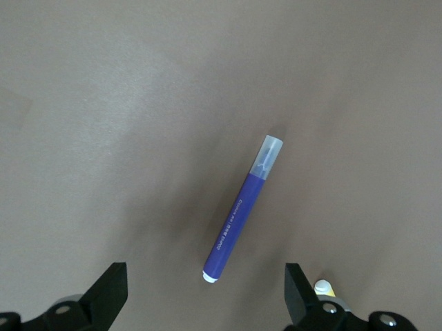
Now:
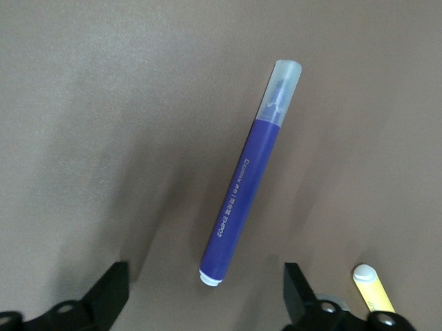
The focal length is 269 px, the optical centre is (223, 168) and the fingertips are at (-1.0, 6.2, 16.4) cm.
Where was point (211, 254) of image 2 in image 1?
[212, 261]
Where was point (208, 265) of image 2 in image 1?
[208, 268]
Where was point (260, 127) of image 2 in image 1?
[251, 179]
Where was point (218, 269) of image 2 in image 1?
[215, 271]
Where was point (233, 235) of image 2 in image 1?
[228, 248]
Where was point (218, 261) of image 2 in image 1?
[216, 265]
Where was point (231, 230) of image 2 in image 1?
[226, 245]
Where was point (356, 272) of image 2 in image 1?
[316, 285]
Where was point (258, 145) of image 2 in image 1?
[249, 191]
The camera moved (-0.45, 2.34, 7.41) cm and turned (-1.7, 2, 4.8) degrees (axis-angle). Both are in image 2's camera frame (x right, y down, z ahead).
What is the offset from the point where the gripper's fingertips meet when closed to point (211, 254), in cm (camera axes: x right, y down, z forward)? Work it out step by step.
In image 1: (212, 261)
Lens distortion: small
Without the rotation = (212, 261) rotated by (1.7, -2, -4.8) degrees = (210, 253)
Disparity in x = 210 - 211 = -1 px, too small to triangulate
Estimated depth ~ 15.1 cm
Right of the camera = (x - centre x) * depth / focal length = (211 - 223) * 15.1 / 269 = -0.7 cm
Down from the camera = (y - centre y) * depth / focal length = (254 - 168) * 15.1 / 269 = 4.8 cm
Offset = (right, down, depth) - fingertips = (-0.7, 4.8, 15.1) - (-1.0, 6.2, 16.4) = (0.3, -1.4, -1.3) cm
Between the fingers? maybe
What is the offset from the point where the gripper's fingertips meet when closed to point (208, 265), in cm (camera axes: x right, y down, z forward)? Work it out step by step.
In image 1: (208, 268)
Lens distortion: small
Without the rotation = (208, 268) rotated by (1.7, -2, -4.8) degrees = (207, 260)
Disparity in y = 260 - 265 = -5 px, too small to triangulate
Estimated depth ~ 15.1 cm
Right of the camera = (x - centre x) * depth / focal length = (208 - 223) * 15.1 / 269 = -0.8 cm
Down from the camera = (y - centre y) * depth / focal length = (265 - 168) * 15.1 / 269 = 5.4 cm
Offset = (right, down, depth) - fingertips = (-0.8, 5.4, 15.1) - (-1.0, 6.2, 16.4) = (0.2, -0.8, -1.3) cm
Between the fingers? yes
